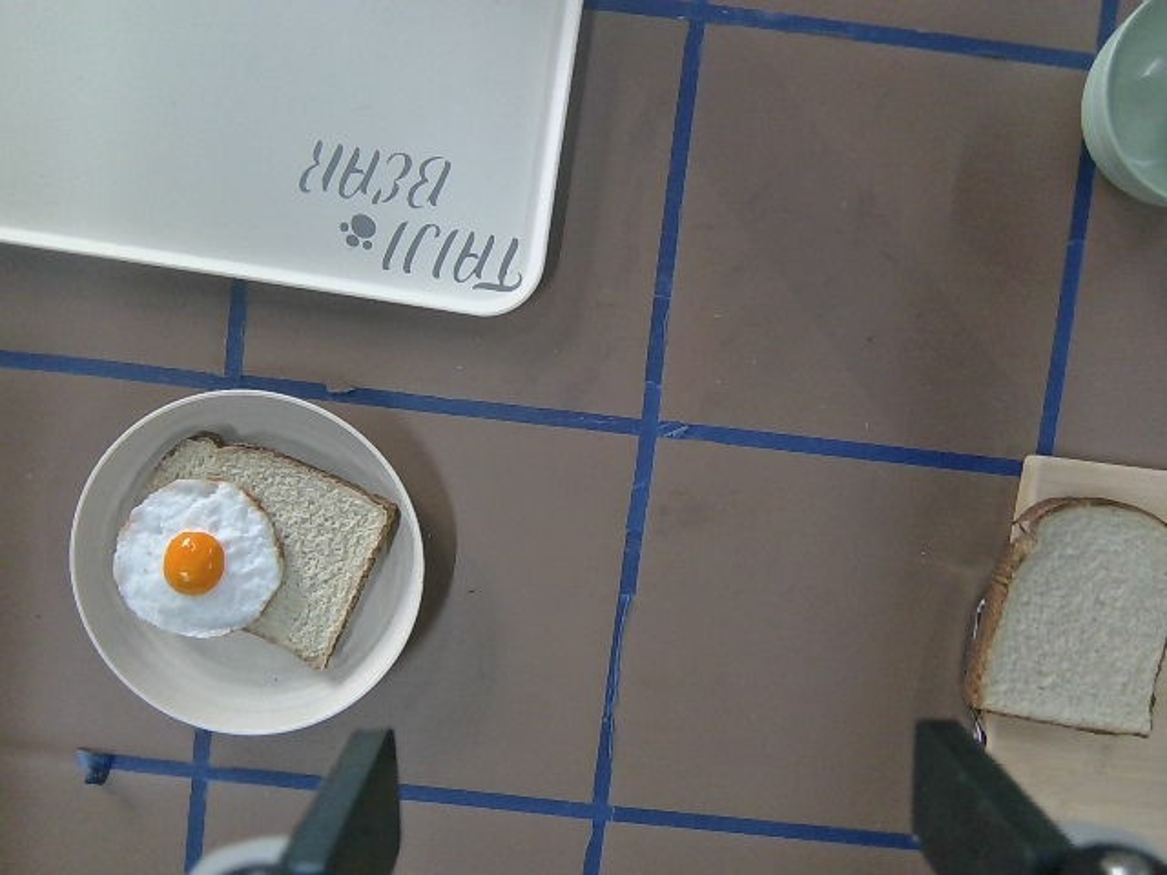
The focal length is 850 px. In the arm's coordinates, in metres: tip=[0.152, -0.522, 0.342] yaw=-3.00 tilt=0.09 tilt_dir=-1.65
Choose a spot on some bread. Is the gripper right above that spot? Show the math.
Bread: at (1067, 651)
Spot straight below the gripper: (599, 520)
Offset right in the image ≈ 0.277 m
Offset up in the image ≈ -0.086 m
Image right, in the arm's axes = (cos(yaw), sin(yaw)) = (cos(-3.00), sin(-3.00)) = (-0.990, -0.141)
Image up, in the arm's axes = (-sin(yaw), cos(yaw)) = (0.141, -0.990)
Move = offset right * image right + offset up * image up = 0.277 * (-0.990, -0.141) + (-0.086) * (0.141, -0.990) = (-0.286, 0.046) m
Goal = tip + move = (0.152, -0.522) + (-0.286, 0.046) = (-0.134, -0.476) m
Distance to move = sqrt((-0.286)^2 + 0.046^2) = 0.290 m
Lined up (within 0.02 m)? 0.290 >= 0.02, so no
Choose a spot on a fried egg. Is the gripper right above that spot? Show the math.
Fried egg: at (196, 555)
Spot straight below the gripper: (599, 520)
Offset right in the image ≈ -0.227 m
Offset up in the image ≈ -0.009 m
Image right, in the arm's axes = (cos(yaw), sin(yaw)) = (cos(-3.00), sin(-3.00)) = (-0.990, -0.141)
Image up, in the arm's axes = (-sin(yaw), cos(yaw)) = (0.141, -0.990)
Move = offset right * image right + offset up * image up = -0.227 * (-0.990, -0.141) + (-0.009) * (0.141, -0.990) = (0.223, 0.041) m
Goal = tip + move = (0.152, -0.522) + (0.223, 0.041) = (0.375, -0.481) m
Distance to move = sqrt(0.223^2 + 0.041^2) = 0.227 m
Lined up (within 0.02 m)? 0.227 >= 0.02, so no
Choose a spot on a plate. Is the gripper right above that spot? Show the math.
Plate: at (237, 684)
Spot straight below the gripper: (599, 520)
Offset right in the image ≈ -0.219 m
Offset up in the image ≈ -0.093 m
Image right, in the arm's axes = (cos(yaw), sin(yaw)) = (cos(-3.00), sin(-3.00)) = (-0.990, -0.141)
Image up, in the arm's axes = (-sin(yaw), cos(yaw)) = (0.141, -0.990)
Move = offset right * image right + offset up * image up = -0.219 * (-0.990, -0.141) + (-0.093) * (0.141, -0.990) = (0.204, 0.123) m
Goal = tip + move = (0.152, -0.522) + (0.204, 0.123) = (0.356, -0.399) m
Distance to move = sqrt(0.204^2 + 0.123^2) = 0.238 m
Lined up (within 0.02 m)? 0.238 >= 0.02, so no
